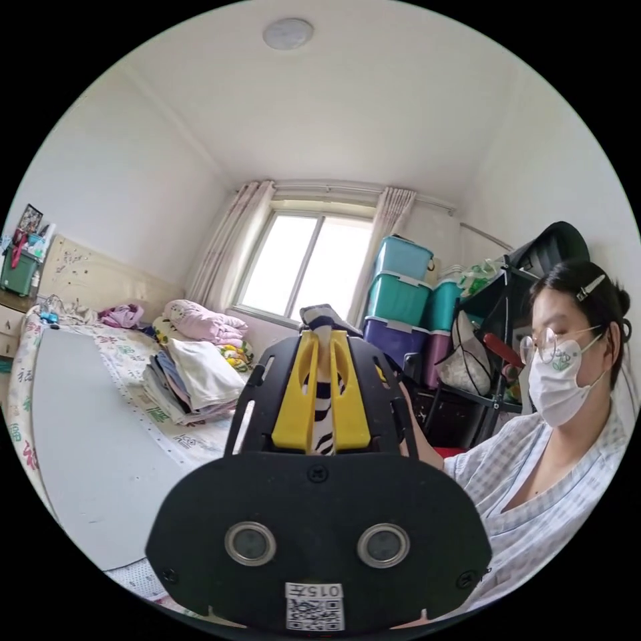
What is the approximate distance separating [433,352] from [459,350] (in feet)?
0.992

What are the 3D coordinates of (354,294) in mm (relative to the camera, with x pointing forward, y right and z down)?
(2084, 369, -358)

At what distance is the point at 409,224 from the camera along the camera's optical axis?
226.7cm

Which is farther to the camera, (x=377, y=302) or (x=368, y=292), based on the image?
(x=368, y=292)

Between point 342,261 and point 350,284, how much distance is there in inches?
15.03

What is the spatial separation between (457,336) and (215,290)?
304.8cm

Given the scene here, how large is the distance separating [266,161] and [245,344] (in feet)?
9.829

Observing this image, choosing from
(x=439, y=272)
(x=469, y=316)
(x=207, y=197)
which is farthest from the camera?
(x=207, y=197)

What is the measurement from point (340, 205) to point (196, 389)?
3028 mm

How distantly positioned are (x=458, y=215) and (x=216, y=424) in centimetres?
374.5

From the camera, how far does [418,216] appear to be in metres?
2.264

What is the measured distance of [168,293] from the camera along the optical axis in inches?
100.01

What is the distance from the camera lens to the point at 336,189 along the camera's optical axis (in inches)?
102.77

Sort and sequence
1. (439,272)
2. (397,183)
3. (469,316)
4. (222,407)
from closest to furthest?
(222,407)
(469,316)
(439,272)
(397,183)

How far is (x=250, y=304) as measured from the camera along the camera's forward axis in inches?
115.37

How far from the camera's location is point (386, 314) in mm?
1480

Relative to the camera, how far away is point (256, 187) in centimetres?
281.6

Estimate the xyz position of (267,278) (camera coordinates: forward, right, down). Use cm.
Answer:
(292.0, -89.0, -77.5)

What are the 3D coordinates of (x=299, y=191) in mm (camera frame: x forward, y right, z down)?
(2745, -393, -2321)

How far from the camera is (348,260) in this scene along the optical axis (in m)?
2.636

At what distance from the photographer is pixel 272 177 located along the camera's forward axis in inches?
106.37

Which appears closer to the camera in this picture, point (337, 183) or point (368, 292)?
point (368, 292)
